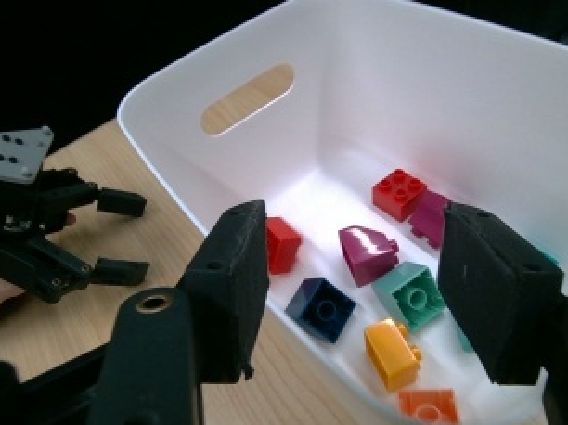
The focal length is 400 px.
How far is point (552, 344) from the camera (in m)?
0.075
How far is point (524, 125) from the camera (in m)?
0.232
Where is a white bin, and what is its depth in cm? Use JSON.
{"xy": [555, 138], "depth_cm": 22.0}
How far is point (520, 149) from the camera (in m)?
0.244
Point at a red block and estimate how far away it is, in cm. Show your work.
Pixel: (283, 236)
Opposite edges: (284, 219), (284, 271)
Size in the image = 271 - 219 = 52 px
True size ~ 4.0 cm
Depth = focal length * true size / size in the image = 400 * 4.0 / 52 = 30.8 cm
